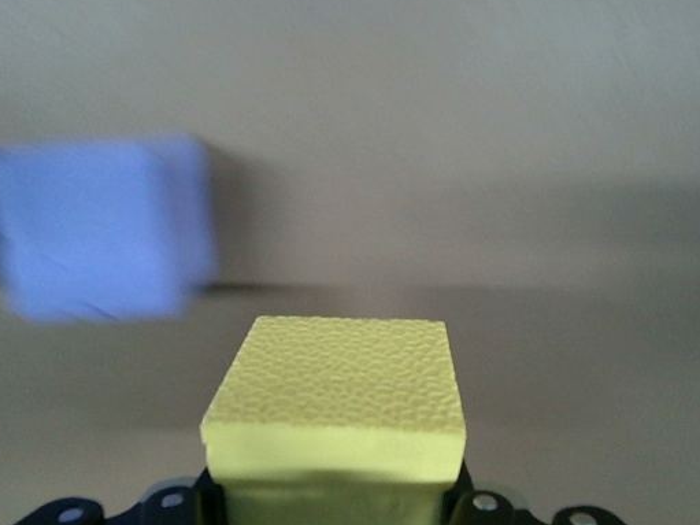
Prompt: Give me the range from the camera to pixel (291, 233). A rough figure will do. Spell it out.
Response: Twenty-five centimetres.

Prompt: The matte yellow foam cube at (334, 410) or pixel (563, 185): which one is nearer the camera?
Response: The matte yellow foam cube at (334, 410).

Prompt: For this image, is pixel (513, 344) less than 60 centimetres away from the camera? Answer yes or no.
Response: Yes.

Prompt: Give the depth of pixel (684, 498) relative to the camera. A rough figure will do. Spell it out.
Response: Twenty-nine centimetres.

Prompt: distance from camera to pixel (595, 429)? A rough figure will do. Spell it out.
Response: Twenty-eight centimetres.

Prompt: What's the distance from my viewpoint to pixel (318, 394)? A rough figure will do. Spell it out.
Response: Thirteen centimetres.

Prompt: Estimate how far from the lens pixel (615, 370) is. A rough figure will do. Spell it out.
Response: Twenty-seven centimetres.

